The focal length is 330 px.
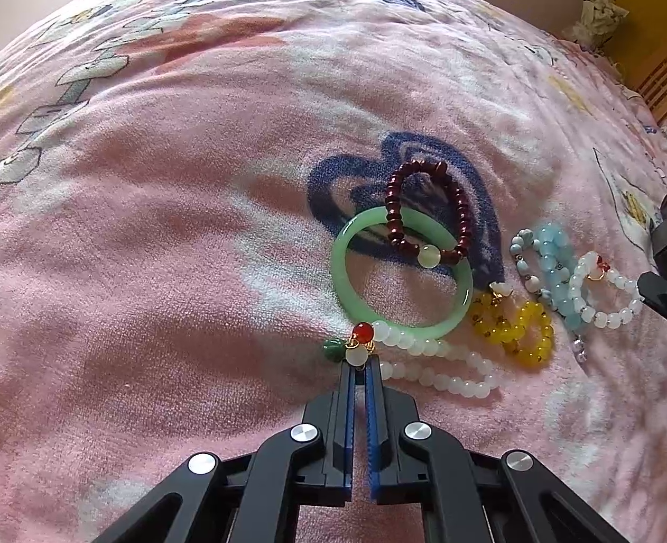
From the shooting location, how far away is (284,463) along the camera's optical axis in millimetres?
66

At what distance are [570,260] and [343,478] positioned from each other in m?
0.222

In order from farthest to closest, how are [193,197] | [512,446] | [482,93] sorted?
[482,93]
[193,197]
[512,446]

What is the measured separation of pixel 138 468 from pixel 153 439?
14 millimetres

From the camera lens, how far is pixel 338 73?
0.223 m

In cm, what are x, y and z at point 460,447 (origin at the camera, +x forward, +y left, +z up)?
(6.7, -3.1, -4.3)

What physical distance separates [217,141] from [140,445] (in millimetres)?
157

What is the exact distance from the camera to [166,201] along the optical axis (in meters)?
0.146

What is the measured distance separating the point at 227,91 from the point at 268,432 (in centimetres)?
20.6

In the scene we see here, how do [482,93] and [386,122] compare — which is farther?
[482,93]

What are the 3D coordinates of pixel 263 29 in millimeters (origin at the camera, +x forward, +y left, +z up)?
(262, 77, 250)

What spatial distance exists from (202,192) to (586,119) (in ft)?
1.864

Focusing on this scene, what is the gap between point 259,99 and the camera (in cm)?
19.2

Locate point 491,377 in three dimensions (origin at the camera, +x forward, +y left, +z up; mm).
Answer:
(140, -77, -51)

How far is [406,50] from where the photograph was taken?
0.296m

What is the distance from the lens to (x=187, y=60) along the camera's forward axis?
20.9 cm

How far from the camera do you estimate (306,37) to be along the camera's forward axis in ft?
0.837

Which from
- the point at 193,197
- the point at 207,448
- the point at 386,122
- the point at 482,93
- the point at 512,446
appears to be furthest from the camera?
the point at 482,93

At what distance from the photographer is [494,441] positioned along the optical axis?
0.122m

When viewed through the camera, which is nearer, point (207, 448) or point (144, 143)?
point (207, 448)

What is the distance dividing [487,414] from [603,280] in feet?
0.537

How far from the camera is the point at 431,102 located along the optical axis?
0.230m

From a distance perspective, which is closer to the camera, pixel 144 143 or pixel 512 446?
pixel 512 446
